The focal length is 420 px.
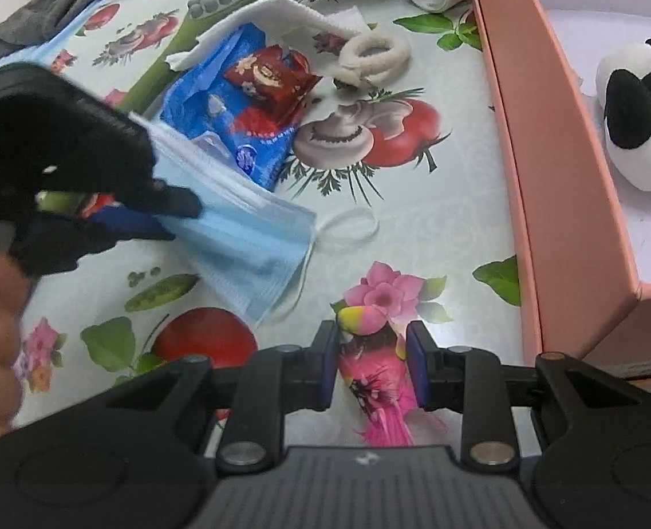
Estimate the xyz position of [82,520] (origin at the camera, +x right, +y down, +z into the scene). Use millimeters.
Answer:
(-33, 34, 42)

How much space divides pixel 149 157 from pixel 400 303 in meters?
0.14

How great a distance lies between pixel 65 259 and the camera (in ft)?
0.64

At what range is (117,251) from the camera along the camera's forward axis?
0.28 meters

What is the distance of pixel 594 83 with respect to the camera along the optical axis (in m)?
0.25

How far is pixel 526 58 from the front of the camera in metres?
0.15

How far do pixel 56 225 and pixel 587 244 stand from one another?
0.22m

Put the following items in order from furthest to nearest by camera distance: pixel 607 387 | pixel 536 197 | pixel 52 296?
pixel 52 296, pixel 536 197, pixel 607 387

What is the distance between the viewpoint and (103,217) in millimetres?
207

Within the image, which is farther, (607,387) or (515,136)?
(515,136)

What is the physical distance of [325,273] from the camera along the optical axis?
236 mm

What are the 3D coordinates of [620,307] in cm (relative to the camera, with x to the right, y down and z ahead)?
(6.7, 1.1, 8.0)

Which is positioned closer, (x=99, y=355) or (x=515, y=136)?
(x=515, y=136)

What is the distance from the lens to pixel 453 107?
0.27 m

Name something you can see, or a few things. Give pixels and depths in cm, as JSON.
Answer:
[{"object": "pink box", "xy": [552, 173], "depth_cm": 13.4}]

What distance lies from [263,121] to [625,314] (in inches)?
10.47

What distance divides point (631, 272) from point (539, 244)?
3.55 inches

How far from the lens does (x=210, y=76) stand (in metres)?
0.28
